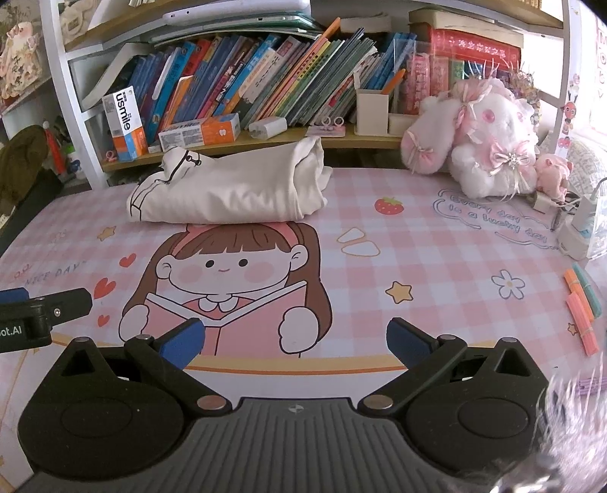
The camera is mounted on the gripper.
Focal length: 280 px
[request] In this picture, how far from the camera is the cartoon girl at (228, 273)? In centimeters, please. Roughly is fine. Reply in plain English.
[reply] The estimated depth of the cartoon girl at (228, 273) from the camera is 28 cm.
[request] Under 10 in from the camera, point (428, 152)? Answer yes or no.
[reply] No
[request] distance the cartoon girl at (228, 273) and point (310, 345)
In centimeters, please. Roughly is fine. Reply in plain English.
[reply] The distance from the cartoon girl at (228, 273) to point (310, 345) is 12 cm.
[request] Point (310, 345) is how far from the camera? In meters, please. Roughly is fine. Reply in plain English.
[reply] Along the camera's viewing axis, point (310, 345) is 0.21 m out.
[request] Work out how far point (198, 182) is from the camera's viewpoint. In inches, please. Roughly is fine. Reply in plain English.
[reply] The distance between the lens and point (198, 182) is 13 in.
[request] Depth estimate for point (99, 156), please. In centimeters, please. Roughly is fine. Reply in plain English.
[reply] From the viewpoint of this photo, point (99, 156) is 48 cm away.
